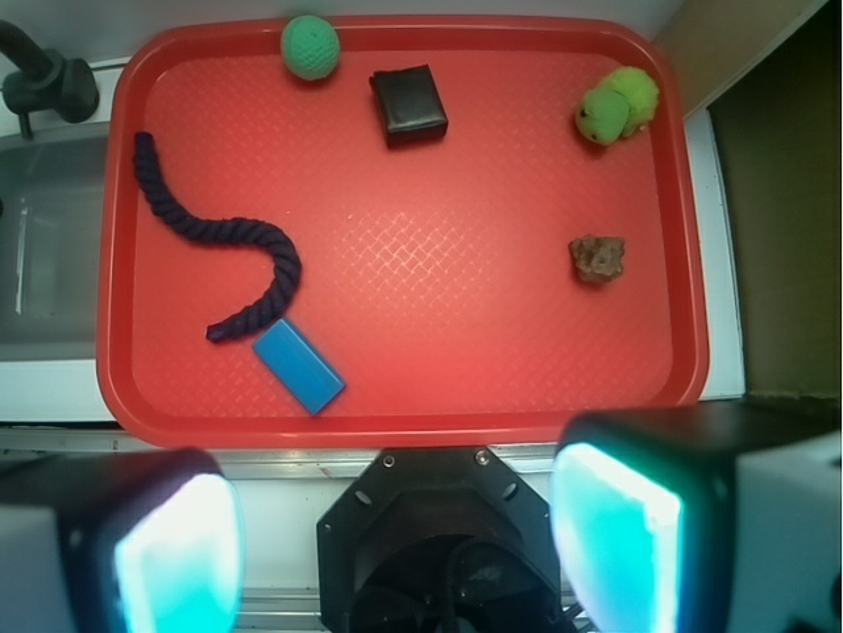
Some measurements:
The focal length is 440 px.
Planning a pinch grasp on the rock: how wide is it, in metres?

0.032 meters

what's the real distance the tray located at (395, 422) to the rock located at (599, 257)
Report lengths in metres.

0.173 meters

